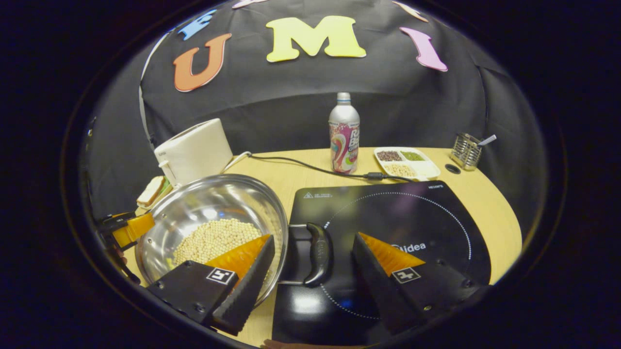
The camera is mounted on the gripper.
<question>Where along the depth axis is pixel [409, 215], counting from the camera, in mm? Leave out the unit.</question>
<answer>170</answer>
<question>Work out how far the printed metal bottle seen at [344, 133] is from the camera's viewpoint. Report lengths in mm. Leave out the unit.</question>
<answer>292</answer>
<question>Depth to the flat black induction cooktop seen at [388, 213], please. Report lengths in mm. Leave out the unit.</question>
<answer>181</answer>
